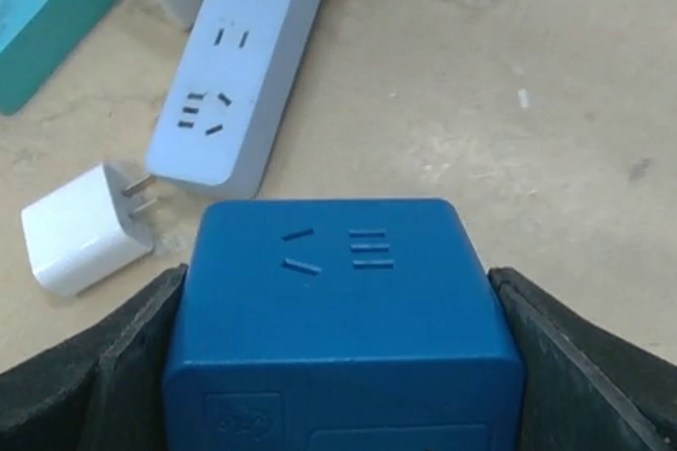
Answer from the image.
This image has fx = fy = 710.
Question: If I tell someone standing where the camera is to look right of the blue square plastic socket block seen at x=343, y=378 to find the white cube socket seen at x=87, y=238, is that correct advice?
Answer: no

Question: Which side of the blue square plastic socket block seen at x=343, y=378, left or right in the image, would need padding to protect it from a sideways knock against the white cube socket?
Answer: left

